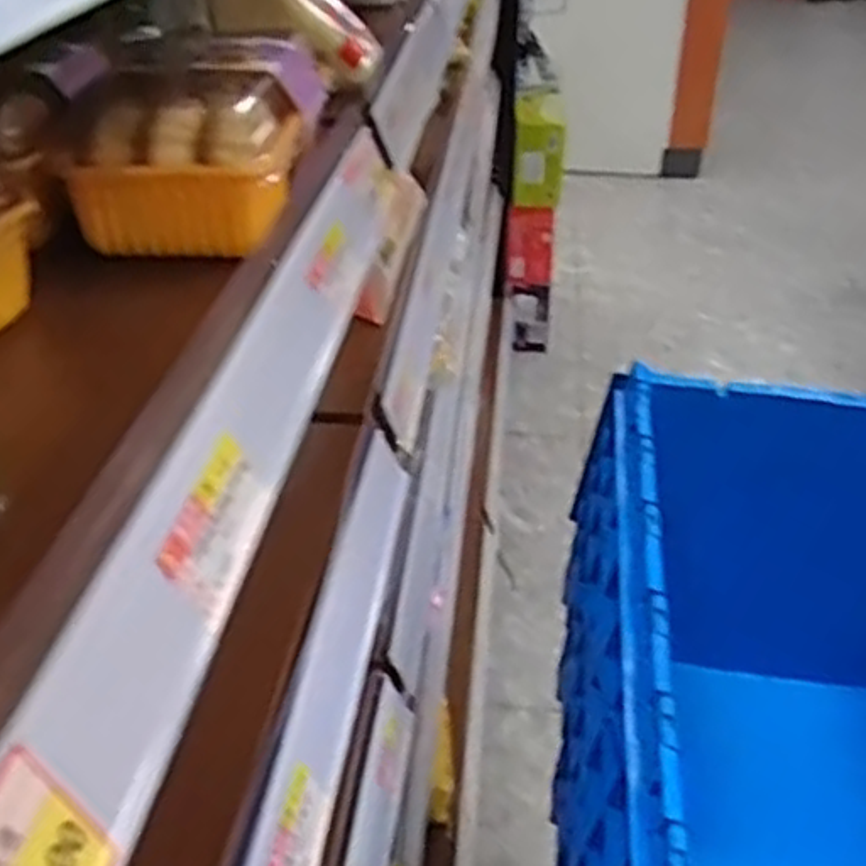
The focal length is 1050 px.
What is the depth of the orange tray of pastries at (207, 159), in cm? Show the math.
Edge pixels: (55, 142), (308, 142)
Real span ≈ 10.8 cm
Span in the image = 308 - 55 = 253 px
Distance from the camera = focal length × real span / span in the image = 1050 × 10.8 / 253 = 44.8 cm
